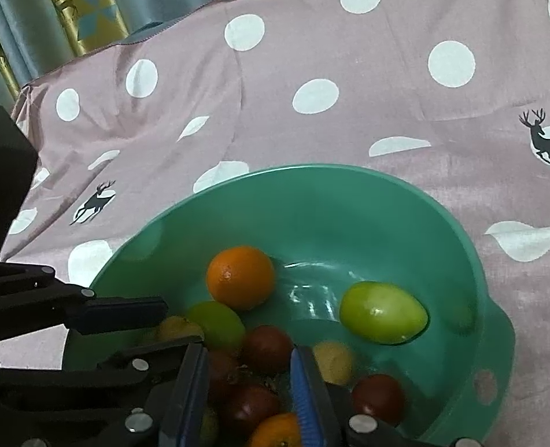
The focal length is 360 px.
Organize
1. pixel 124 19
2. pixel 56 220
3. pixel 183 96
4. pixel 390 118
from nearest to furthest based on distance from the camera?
1. pixel 390 118
2. pixel 56 220
3. pixel 183 96
4. pixel 124 19

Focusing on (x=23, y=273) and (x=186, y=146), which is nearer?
(x=23, y=273)

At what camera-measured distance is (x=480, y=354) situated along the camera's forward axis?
9.7cm

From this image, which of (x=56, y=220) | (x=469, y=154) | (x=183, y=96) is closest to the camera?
(x=469, y=154)

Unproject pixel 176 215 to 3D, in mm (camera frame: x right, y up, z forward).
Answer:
(-66, 6, 232)

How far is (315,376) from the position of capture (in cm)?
9.6

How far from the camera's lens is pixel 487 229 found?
240mm

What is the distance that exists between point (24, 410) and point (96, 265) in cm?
25.1

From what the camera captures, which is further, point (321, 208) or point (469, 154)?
point (469, 154)

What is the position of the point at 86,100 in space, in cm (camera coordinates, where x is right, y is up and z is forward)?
(-36.9, 25.8, 60.9)

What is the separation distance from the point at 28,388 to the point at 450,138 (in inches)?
16.28

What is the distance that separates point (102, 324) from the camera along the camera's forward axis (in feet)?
0.507

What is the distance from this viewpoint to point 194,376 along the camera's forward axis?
93 millimetres

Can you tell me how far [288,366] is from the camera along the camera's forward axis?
18.9 centimetres

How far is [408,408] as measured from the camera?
0.499 feet

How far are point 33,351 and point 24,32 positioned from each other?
108.4 centimetres

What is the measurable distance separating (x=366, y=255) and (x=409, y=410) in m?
0.102

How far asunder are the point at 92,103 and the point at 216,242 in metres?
0.544

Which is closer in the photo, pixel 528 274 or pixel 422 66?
pixel 528 274

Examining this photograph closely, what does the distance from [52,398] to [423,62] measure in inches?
20.57

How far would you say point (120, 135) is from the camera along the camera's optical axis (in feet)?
2.056

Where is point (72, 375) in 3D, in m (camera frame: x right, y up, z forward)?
(-0.069, -0.050, 0.099)

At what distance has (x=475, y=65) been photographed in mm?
383
